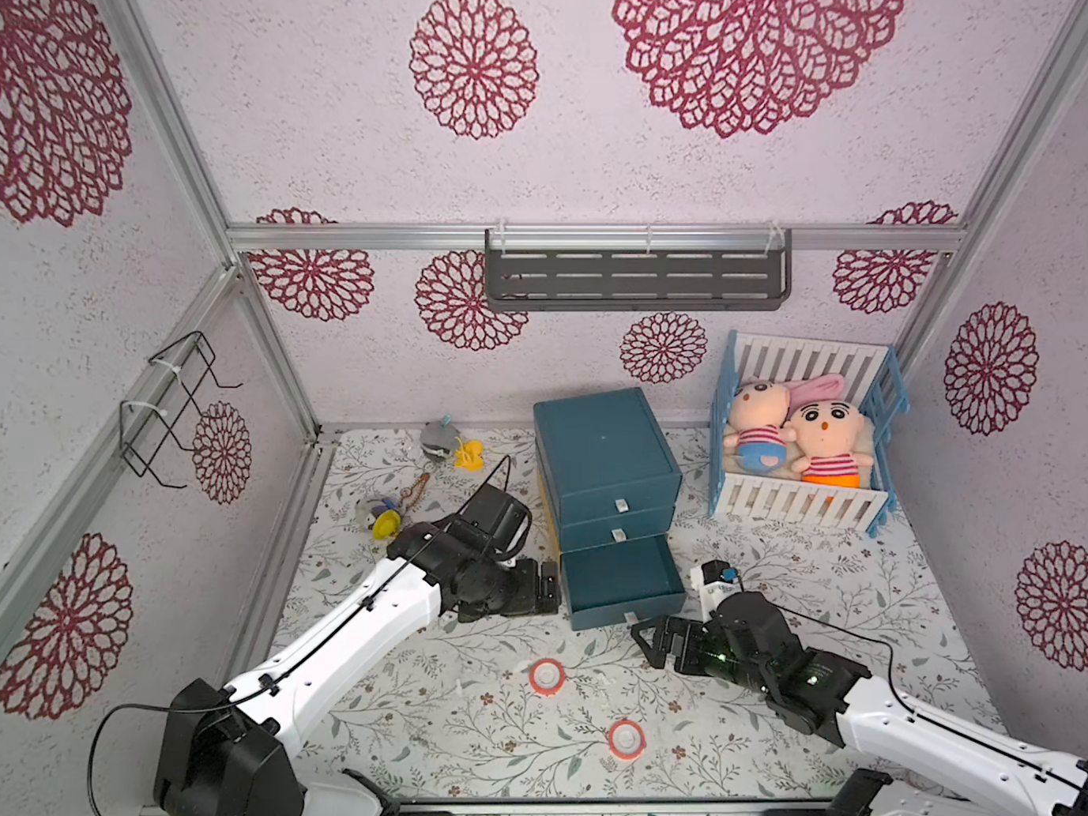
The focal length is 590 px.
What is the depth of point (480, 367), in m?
1.18
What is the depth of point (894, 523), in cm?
109.2
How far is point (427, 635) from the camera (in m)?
0.94
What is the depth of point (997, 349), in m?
0.92
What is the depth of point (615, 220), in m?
0.95
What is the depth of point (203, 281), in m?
0.92
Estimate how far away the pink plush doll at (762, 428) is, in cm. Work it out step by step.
Physical size ≈ 16.6 cm
Edges: (753, 472), (770, 383)
Apparent size = √((770 − 753)² + (472 − 383)²) = 91 px
Distance = focal length × physical size / apparent size = 590 × 16.6 / 91 = 107.6 cm
